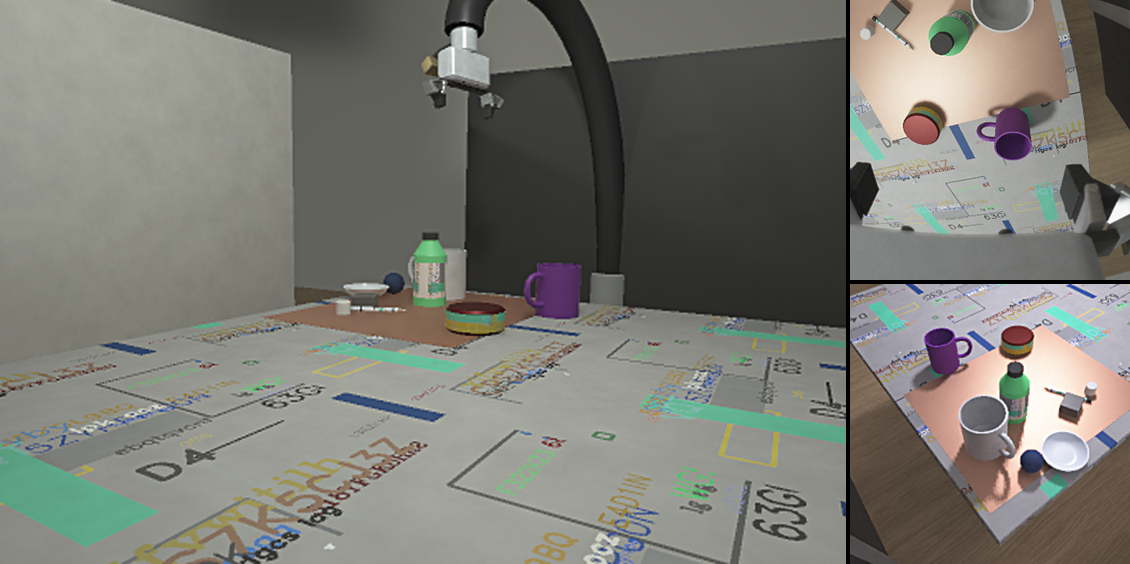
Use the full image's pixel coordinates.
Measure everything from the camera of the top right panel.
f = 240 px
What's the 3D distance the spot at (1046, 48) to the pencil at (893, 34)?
287 millimetres

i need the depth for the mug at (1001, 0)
351 millimetres

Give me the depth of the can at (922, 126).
487 millimetres

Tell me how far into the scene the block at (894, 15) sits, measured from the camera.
355 millimetres

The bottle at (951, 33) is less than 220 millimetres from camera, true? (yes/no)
No

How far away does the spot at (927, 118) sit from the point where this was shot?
474 millimetres

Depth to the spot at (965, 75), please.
449 millimetres

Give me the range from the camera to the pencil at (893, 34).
391 millimetres

